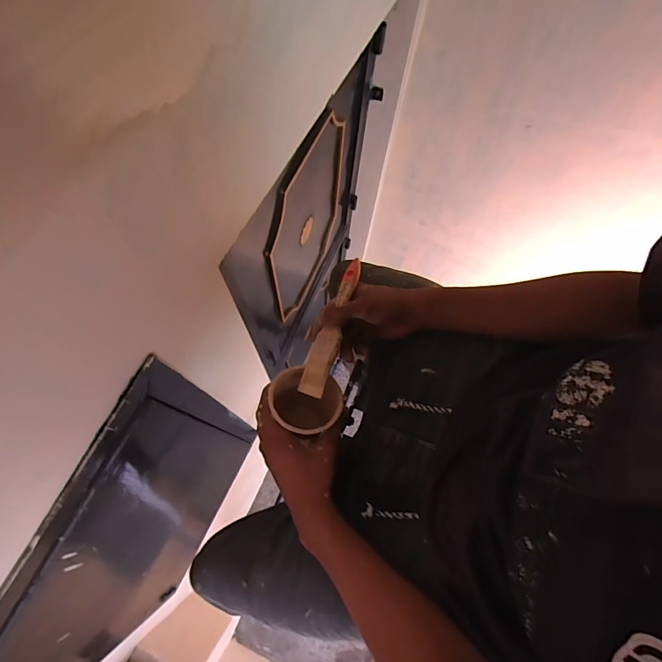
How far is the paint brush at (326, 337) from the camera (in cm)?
49.2
